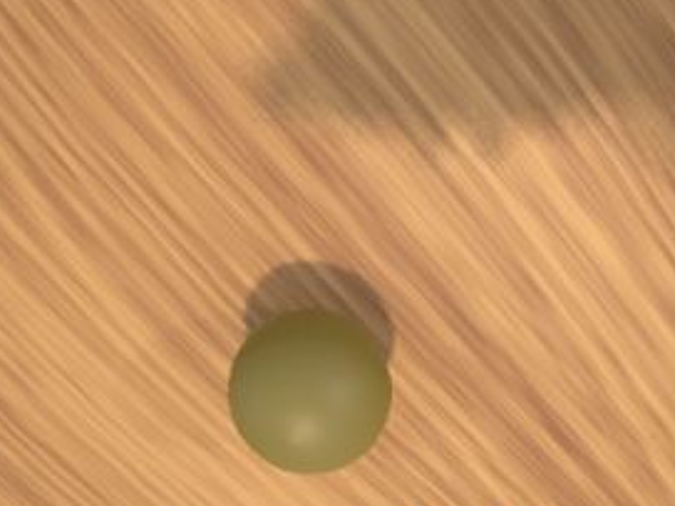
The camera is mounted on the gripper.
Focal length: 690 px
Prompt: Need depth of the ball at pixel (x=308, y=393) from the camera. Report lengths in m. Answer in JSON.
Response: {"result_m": 0.243}

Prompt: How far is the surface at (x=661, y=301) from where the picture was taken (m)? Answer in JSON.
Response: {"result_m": 0.263}

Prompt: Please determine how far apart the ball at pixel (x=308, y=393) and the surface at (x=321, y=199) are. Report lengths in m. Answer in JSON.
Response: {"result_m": 0.078}

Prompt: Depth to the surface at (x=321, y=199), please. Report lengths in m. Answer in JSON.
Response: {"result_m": 0.276}

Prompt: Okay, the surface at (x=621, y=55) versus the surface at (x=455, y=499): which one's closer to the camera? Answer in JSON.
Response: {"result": "surface at (x=621, y=55)"}

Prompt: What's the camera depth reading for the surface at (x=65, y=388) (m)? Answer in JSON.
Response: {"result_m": 0.350}

